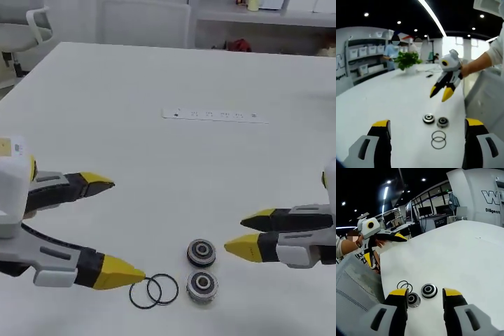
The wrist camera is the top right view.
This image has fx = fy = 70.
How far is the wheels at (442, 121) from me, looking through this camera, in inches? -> 8.6 inches
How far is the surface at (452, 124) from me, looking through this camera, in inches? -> 8.6 inches
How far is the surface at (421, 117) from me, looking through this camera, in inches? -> 10.8 inches
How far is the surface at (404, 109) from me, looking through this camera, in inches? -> 12.9 inches
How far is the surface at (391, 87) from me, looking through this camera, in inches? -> 23.0 inches
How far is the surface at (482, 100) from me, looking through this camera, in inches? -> 8.9 inches
